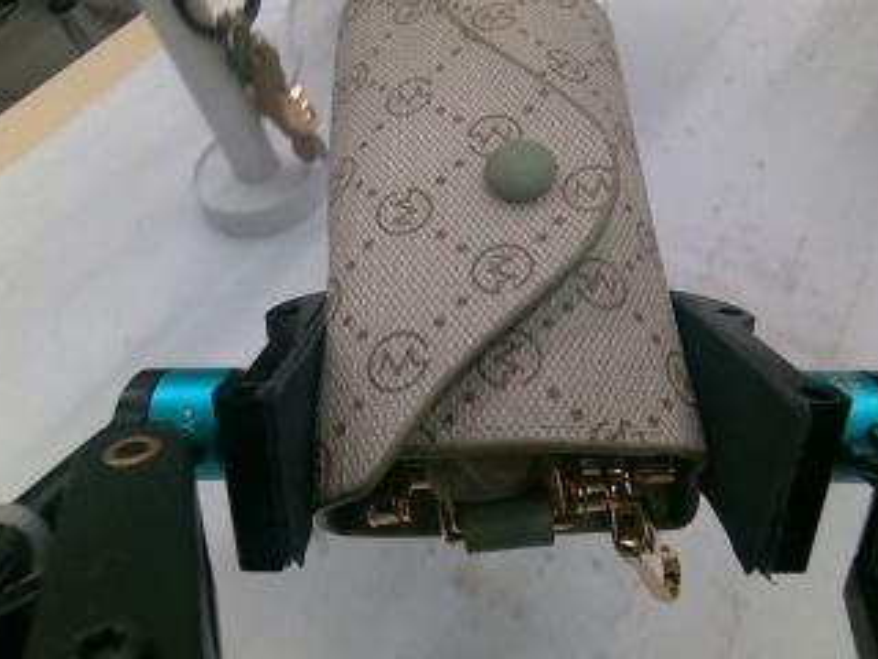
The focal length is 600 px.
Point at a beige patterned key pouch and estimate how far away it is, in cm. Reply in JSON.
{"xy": [508, 391], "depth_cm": 8.6}
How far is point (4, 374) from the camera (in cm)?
23.1
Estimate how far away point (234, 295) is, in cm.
24.0
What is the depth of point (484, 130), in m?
0.10
